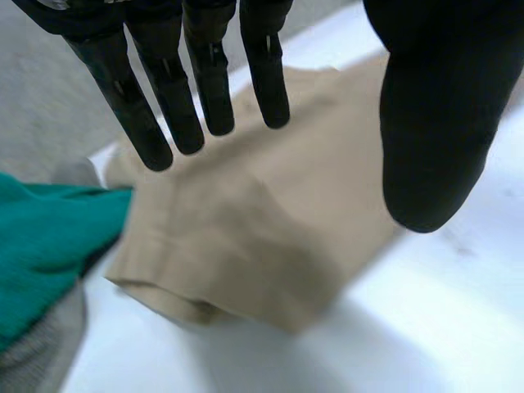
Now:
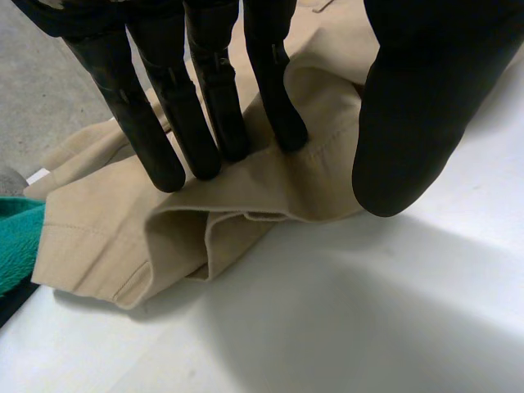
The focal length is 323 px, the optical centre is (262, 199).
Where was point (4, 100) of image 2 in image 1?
[73, 99]
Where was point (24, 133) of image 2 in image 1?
[83, 126]
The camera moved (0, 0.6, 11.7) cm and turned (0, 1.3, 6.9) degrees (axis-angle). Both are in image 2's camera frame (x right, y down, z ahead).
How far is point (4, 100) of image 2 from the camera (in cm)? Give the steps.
Same point in image 1: (73, 99)
Lens distortion: small
Corrected for the turn = (73, 99) rotated by (0, -1.3, -6.9) degrees = (52, 122)
Shift in x = 52 - 4 = 48 px
Pixels from centre = 52 - 262 = -210 px
Depth = (focal length × move right - pixels from centre × move ahead) / shift = (323 × 0 - (-210) × 11.7) / 48 = (0 - (-2457)) / 48 = 2457 / 48 = 51.2 cm
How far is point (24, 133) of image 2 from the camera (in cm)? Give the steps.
Same point in image 1: (83, 126)
Lens distortion: small
Corrected for the turn = (83, 126) rotated by (0, -1.3, -6.9) degrees = (66, 148)
Shift in x = 66 - 24 = 42 px
Pixels from centre = 66 - 262 = -196 px
Depth = (focal length × move right - pixels from centre × move ahead) / shift = (323 × 0 - (-196) × 11.7) / 42 = (0 - (-2293.2)) / 42 = 2293.2 / 42 = 54.6 cm
